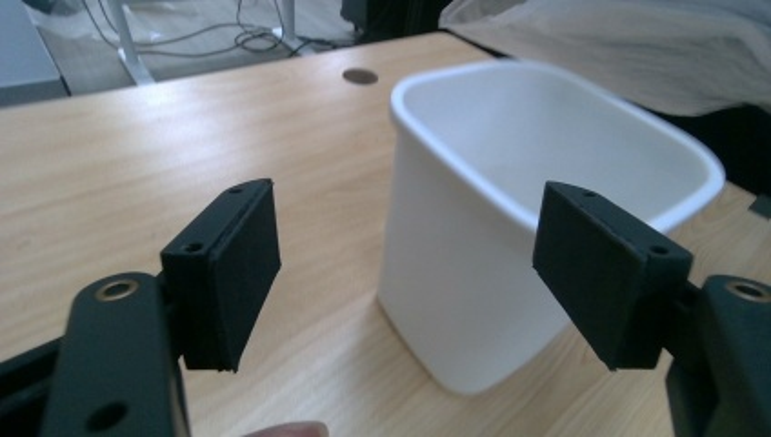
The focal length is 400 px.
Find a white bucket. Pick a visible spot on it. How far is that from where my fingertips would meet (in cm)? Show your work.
Where the fingertips would meet: pixel (402, 201), depth ≈ 10.8 cm
White bucket: pixel (510, 126), depth ≈ 24.8 cm
Forward = object depth − fingertip depth = 24.8 − 10.8 = 14.0 cm
Right of the fingertips ≈ 7.4 cm
Down from the fingertips ≈ -5.3 cm
Distance = √(forward² + right² + down²) = √(14.0² + 7.4² + (-5.3)²) = 16.7 cm
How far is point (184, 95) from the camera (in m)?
0.44
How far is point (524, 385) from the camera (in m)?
0.25
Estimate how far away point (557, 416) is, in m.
0.24
